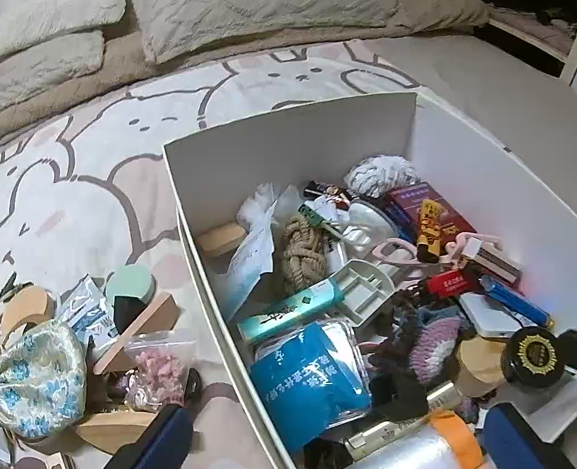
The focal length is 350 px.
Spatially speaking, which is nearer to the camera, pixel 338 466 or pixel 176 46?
pixel 338 466

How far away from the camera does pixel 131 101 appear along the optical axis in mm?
602

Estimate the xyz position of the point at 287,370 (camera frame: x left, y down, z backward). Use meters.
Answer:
(0.002, 0.084, -0.207)

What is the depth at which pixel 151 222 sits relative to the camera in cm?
37.2

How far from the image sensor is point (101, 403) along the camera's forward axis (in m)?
0.23

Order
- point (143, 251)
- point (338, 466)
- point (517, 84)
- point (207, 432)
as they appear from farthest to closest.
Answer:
point (517, 84) → point (143, 251) → point (207, 432) → point (338, 466)

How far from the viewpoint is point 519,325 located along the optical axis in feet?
0.72

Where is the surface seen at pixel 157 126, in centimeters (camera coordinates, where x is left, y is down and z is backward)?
(21.2, -18.0, -52.1)

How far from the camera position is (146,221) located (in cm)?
37.4

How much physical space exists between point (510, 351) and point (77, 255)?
42.0 centimetres

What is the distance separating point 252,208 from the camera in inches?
13.07

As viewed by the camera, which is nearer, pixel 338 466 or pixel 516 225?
pixel 338 466

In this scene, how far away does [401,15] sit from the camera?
0.82m

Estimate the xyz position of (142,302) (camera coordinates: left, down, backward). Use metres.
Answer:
(0.127, 0.053, -0.281)

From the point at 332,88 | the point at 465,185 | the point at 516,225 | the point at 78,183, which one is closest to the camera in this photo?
the point at 516,225

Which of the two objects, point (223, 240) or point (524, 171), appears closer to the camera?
point (524, 171)

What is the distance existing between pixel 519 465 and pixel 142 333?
0.27 meters

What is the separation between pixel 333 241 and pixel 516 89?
696 millimetres

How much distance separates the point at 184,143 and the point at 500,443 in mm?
288

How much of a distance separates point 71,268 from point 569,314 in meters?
0.49

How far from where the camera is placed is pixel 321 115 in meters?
0.32

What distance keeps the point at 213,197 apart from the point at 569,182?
51.6cm

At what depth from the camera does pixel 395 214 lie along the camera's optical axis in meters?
0.35
